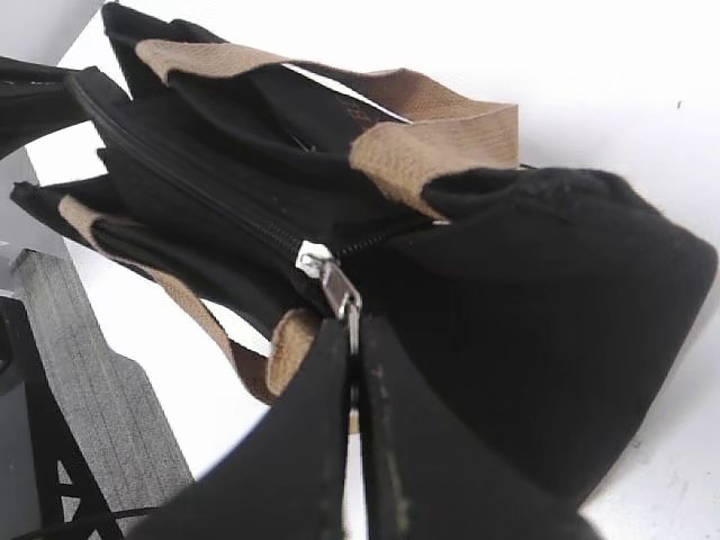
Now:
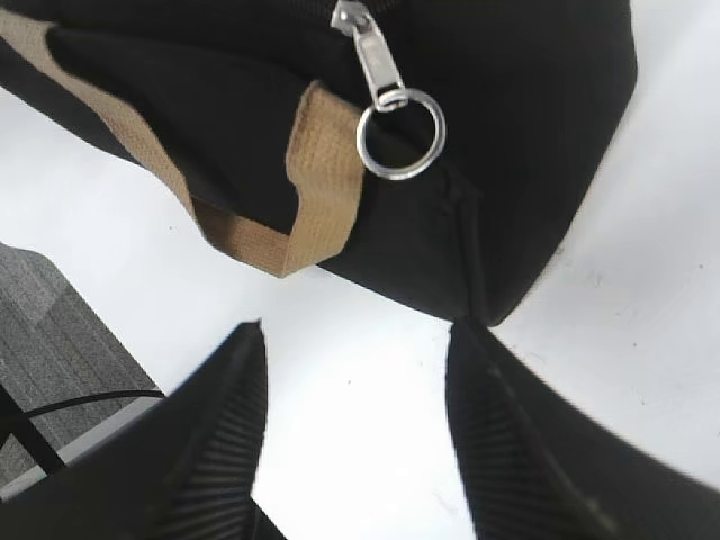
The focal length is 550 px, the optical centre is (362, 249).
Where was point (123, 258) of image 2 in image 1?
[186, 396]
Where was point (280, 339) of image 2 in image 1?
hidden
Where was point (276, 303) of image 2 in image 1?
hidden
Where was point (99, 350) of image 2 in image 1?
hidden
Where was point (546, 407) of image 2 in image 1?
on the gripper
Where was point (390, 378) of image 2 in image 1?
out of view
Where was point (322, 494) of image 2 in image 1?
out of view
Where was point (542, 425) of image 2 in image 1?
on the gripper
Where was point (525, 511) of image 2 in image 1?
on the gripper
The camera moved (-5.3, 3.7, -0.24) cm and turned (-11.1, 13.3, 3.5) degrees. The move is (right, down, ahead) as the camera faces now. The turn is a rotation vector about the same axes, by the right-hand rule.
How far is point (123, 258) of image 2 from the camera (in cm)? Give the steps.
Same point in image 1: (186, 396)
Lens distortion: small
Without the rotation = (186, 396) rotated by (11.1, -13.3, -3.5) degrees = (48, 310)
Disparity in x = 48 - 123 = -75 px
Pixels from centre = 48 - 362 = -314 px
Depth = (focal length * move right - pixels from centre * move ahead) / disparity = (550 * (-5.3) - (-314) * (-0.24)) / (-75) = (-2915 - 75.36) / (-75) = -2990.36 / (-75) = 39.9 cm
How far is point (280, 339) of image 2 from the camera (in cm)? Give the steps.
Same point in image 1: hidden, so can't triangulate
Depth ~ 35.1 cm
